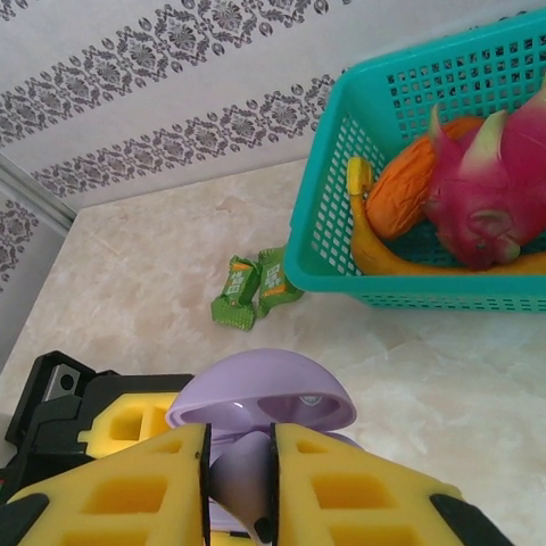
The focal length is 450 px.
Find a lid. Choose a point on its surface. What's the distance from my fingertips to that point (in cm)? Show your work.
Where the fingertips would meet: pixel (242, 446), depth ≈ 9.3 cm
Lid: pixel (255, 389), depth ≈ 10.2 cm
Ahead = object depth - fingertip depth = 10.2 - 9.3 = 0.9 cm
Right of the fingertips ≈ 0.3 cm
Down from the fingertips ≈ -1.0 cm
Total distance = sqrt(ahead^2 + right^2 + down^2) = sqrt(0.9^2 + 0.3^2 + (-1.0)^2) = 1.4 cm
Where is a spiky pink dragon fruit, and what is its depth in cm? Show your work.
Location: (503, 182)
Opposite edges: (496, 112), (525, 243)
Size in the image = sqrt((525 - 496)^2 + (243 - 112)^2) = 134 px
True size ≈ 9.9 cm
Depth = focal length * true size / size in the image = 450 * 9.9 / 134 = 33.2 cm
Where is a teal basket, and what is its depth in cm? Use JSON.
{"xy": [482, 71], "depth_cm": 40.6}
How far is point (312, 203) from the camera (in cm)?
39.4
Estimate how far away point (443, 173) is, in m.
0.353
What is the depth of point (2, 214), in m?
0.783
